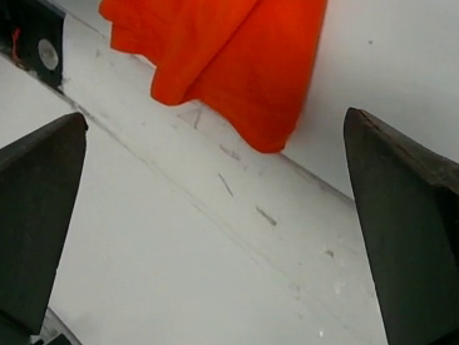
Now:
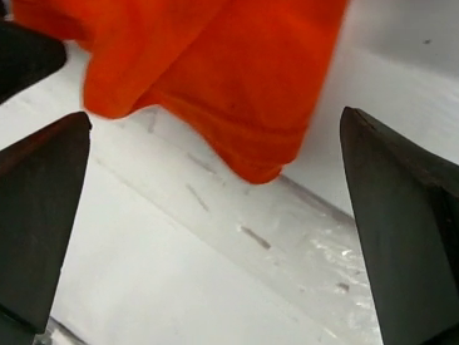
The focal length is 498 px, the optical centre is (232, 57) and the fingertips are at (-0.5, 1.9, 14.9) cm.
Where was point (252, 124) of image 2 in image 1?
[264, 103]
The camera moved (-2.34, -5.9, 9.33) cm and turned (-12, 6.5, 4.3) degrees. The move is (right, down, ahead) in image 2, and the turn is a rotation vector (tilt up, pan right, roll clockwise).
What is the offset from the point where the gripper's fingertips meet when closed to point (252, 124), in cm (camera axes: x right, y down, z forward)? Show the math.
In image 1: (264, 103)
Lens distortion: small
Without the rotation = (264, 103) rotated by (12, -6.5, -4.3) degrees = (207, -2)
Disparity in y = -2 - 124 = -126 px
Pixels from centre = -2 - 57 = -59 px
Depth = (focal length * move down - pixels from centre * move ahead) / disparity = (498 * (-5.9) - (-59) * 9.33) / (-126) = (-2938.2 - (-550.47)) / (-126) = -2387.73 / (-126) = 19.0 cm
Right of the camera = (x - centre x) * depth / focal length = (252 - 232) * 19.0 / 498 = 0.8 cm
Down from the camera = (y - centre y) * depth / focal length = (124 - 57) * 19.0 / 498 = 2.6 cm
Offset = (right, down, depth) - fingertips = (0.8, 2.6, 19.0) - (-0.5, 1.9, 14.9) = (1.3, 0.7, 4.1) cm
Between the fingers? no
